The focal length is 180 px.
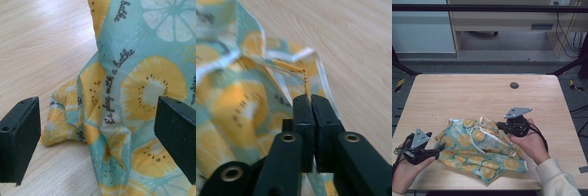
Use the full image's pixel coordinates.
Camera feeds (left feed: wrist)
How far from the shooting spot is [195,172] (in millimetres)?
75

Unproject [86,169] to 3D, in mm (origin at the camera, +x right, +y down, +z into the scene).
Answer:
(-11, 64, 159)

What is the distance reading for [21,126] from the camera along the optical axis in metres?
0.073

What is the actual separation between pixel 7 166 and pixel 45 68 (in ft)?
0.607

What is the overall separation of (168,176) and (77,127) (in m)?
0.088

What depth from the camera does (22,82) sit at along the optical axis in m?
0.224

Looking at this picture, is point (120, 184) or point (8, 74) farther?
point (8, 74)

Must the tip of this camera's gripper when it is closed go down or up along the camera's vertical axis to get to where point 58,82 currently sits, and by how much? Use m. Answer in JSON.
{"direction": "up", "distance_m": 0.028}

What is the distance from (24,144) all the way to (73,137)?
0.096 metres

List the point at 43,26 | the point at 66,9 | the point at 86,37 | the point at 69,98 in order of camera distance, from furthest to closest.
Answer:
the point at 66,9 → the point at 43,26 → the point at 86,37 → the point at 69,98

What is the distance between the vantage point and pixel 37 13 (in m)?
0.326

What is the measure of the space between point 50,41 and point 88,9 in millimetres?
108

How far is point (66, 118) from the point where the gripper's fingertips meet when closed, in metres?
0.063

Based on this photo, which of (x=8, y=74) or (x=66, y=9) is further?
(x=66, y=9)

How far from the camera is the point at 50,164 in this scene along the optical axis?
16.1 cm

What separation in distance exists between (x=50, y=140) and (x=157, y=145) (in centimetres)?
9.8

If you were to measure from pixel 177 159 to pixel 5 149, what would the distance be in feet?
0.250

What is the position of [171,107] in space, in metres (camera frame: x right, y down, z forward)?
(0.035, 0.005, 0.089)

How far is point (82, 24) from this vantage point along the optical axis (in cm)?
29.7

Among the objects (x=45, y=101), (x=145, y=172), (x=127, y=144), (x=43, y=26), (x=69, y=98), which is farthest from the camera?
(x=43, y=26)

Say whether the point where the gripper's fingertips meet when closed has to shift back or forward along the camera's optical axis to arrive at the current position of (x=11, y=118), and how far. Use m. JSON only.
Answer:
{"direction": "back", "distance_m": 0.039}

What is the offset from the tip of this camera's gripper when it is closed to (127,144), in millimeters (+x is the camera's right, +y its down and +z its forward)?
(24, 27, 20)

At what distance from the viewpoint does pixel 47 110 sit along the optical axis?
0.197m

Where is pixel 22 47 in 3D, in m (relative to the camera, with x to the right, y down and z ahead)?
(-0.119, -0.079, 0.267)

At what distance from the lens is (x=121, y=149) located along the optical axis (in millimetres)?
135

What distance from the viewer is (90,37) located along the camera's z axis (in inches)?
10.87

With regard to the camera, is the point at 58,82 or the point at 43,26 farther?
the point at 43,26
